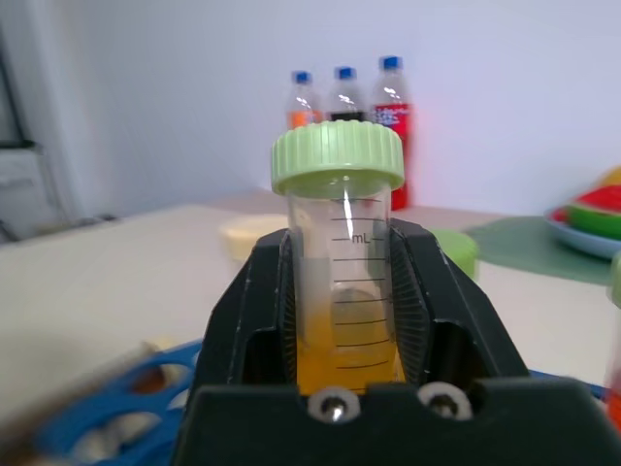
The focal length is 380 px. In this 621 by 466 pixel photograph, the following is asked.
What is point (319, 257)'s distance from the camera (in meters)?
0.09

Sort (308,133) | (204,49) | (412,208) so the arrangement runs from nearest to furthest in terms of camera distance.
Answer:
(308,133) < (412,208) < (204,49)

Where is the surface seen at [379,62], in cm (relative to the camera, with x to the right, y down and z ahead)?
(12.5, -28.8, 64.8)

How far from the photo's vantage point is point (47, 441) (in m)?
0.14

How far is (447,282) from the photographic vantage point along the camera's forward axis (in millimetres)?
70

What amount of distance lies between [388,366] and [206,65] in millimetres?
977

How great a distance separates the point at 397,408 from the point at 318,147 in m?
0.05

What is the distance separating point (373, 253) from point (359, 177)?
0.059 feet

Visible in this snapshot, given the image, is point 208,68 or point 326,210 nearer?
point 326,210

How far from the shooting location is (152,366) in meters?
0.19

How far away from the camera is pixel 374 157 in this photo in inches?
3.25

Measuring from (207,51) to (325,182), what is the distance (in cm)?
95.9

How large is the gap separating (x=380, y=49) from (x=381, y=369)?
65.7 centimetres

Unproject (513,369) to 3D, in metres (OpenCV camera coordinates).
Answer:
(0.034, 0.023, 0.063)

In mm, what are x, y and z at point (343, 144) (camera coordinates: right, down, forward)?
(8, -18, 80)

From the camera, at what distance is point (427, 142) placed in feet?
2.09

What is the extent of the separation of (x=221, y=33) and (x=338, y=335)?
3.064 ft

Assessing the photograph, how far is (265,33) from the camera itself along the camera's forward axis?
78.7cm

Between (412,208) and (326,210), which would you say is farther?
(412,208)

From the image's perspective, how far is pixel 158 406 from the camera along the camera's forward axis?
15.8 cm

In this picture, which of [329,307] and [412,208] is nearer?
[329,307]

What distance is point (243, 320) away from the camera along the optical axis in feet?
0.21

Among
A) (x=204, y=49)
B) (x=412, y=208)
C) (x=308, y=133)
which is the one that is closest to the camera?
(x=308, y=133)
